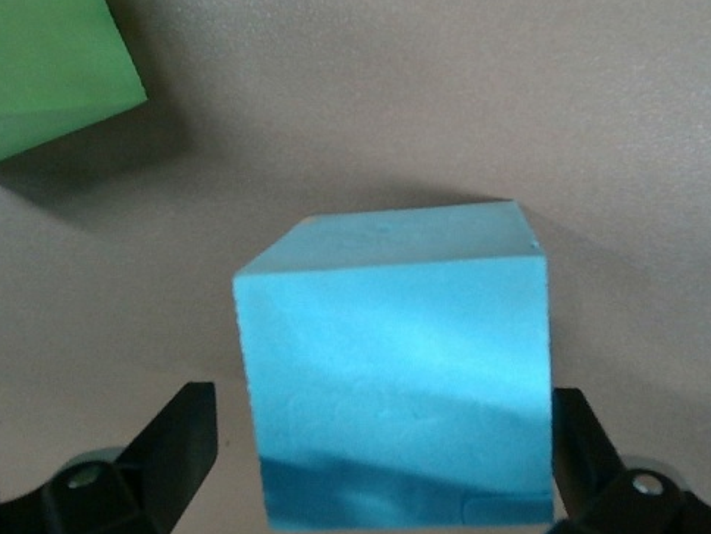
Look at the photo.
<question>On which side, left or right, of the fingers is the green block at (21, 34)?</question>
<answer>left</answer>
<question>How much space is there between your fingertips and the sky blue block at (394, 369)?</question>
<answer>0.061m</answer>
